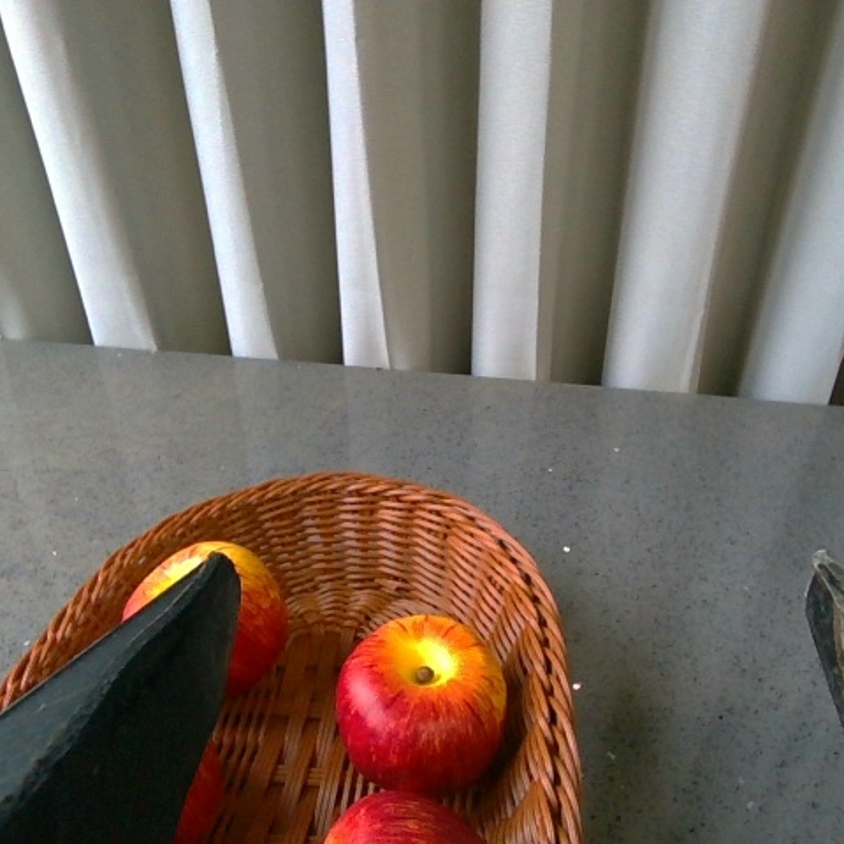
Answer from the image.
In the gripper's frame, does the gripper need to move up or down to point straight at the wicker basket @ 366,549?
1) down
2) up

1)

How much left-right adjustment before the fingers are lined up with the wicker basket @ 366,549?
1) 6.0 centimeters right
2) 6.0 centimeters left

2)

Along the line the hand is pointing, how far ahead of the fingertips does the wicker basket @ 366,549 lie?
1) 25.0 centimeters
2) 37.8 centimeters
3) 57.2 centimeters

1)

